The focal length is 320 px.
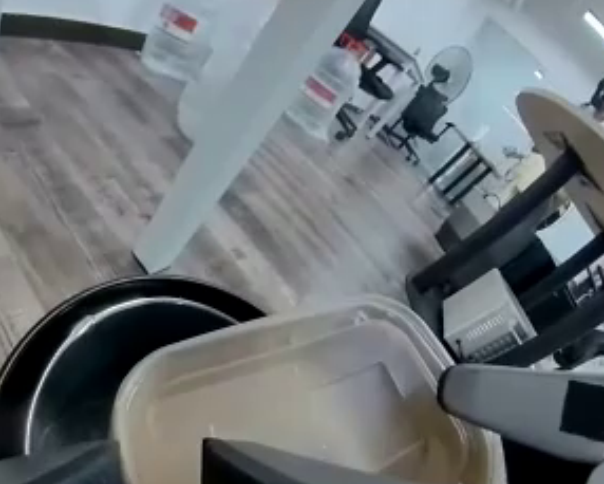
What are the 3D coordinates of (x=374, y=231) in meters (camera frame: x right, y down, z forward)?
(0.322, -0.048, 1.520)

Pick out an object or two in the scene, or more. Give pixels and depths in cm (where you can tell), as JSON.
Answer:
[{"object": "bin", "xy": [68, 366], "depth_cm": 13.4}, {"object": "container", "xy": [300, 430]}]

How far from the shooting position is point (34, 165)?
1.555 feet

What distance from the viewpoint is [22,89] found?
592 millimetres

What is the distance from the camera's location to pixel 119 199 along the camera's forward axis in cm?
57.4

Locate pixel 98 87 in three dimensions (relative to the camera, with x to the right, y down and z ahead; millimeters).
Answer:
(-584, -514, 829)

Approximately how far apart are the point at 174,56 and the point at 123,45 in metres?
0.259

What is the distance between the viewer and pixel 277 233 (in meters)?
0.904

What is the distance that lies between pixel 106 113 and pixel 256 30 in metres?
0.459

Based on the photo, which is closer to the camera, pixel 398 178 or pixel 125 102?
pixel 125 102

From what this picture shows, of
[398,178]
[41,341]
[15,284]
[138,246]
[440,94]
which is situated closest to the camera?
[41,341]

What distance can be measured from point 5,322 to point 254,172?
893 mm

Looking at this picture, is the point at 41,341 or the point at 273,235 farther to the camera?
the point at 273,235

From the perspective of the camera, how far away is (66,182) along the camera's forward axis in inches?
19.83

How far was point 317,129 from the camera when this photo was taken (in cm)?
201.6

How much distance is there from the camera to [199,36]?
1.175m

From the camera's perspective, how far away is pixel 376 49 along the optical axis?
2.626 metres

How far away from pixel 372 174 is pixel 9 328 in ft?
7.670
